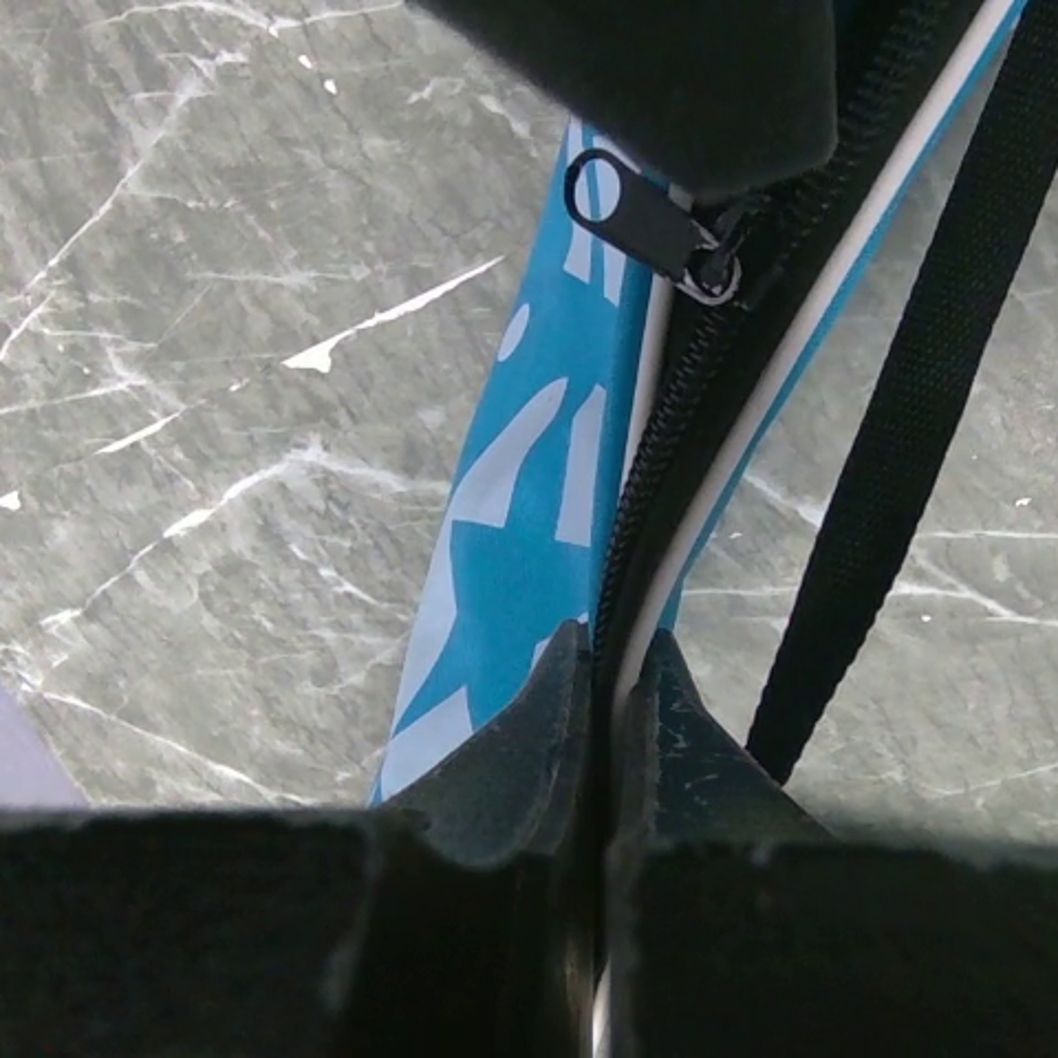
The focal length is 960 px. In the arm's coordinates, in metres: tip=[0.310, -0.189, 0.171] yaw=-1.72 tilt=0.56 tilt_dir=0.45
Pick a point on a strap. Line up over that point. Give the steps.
Strap: pixel (1056, 49)
Where the gripper would land: (828, 382)
Offset right in the image ≈ 0.050 m
Offset up in the image ≈ 0.089 m
Image right, in the arm's axes = (cos(yaw), sin(yaw)) = (cos(-1.72), sin(-1.72)) = (-0.149, -0.989)
Image up, in the arm's axes = (-sin(yaw), cos(yaw)) = (0.989, -0.149)
Move = offset right · image right + offset up · image up = 0.050 · (-0.149, -0.989) + 0.089 · (0.989, -0.149) = (0.081, -0.063) m
New position = tip + move = (0.310, -0.189) + (0.081, -0.063) = (0.391, -0.252) m
Length of the move = √(0.081² + (-0.063)²) = 0.103 m
Already lined up (within 0.02 m)? 0.103 ≥ 0.02, so no
